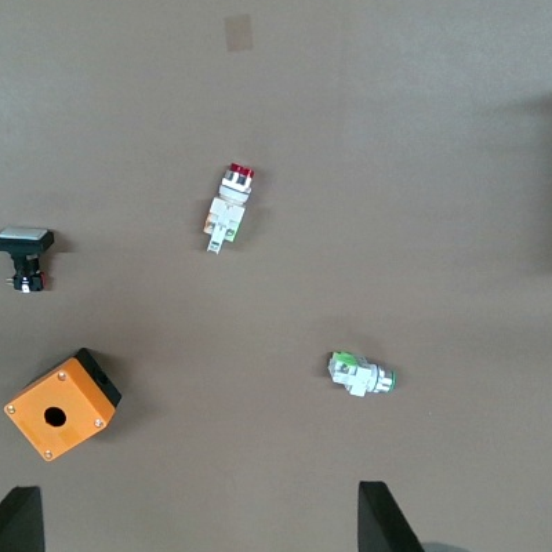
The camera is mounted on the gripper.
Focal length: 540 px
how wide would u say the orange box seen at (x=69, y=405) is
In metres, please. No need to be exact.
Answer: 0.10
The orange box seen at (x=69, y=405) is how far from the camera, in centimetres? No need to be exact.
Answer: 51
